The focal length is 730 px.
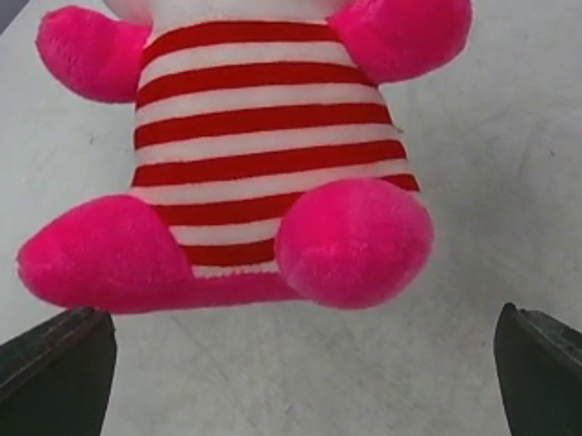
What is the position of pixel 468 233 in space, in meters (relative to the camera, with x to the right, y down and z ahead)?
(0.093, 0.008, 0.380)

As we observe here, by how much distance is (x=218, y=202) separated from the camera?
20.1 cm

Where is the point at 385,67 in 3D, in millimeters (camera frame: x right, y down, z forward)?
(26, -41, 198)

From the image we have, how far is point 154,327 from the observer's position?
0.441 meters

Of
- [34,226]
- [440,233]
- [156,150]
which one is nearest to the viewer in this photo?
[156,150]

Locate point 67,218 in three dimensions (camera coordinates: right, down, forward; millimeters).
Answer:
(-63, 0, 205)

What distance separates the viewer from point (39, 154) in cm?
55.2

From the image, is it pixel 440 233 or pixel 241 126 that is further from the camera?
pixel 440 233

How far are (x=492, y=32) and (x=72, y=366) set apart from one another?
364 millimetres

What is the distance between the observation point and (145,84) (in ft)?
0.710

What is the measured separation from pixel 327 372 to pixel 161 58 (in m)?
0.220

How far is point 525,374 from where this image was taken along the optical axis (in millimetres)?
132

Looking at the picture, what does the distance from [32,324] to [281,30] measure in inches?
13.88

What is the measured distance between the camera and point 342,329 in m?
0.388

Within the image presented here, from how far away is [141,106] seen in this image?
218 mm

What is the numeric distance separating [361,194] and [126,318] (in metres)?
0.308

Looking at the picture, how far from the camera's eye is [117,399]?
0.430 m

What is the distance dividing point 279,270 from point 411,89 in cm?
27.0

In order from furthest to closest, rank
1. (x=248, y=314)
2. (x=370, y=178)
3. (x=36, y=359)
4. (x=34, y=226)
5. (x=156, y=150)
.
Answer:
1. (x=34, y=226)
2. (x=248, y=314)
3. (x=156, y=150)
4. (x=370, y=178)
5. (x=36, y=359)

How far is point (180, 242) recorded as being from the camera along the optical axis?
0.206m

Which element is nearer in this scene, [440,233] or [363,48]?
[363,48]

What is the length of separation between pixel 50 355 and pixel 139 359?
13.03 inches
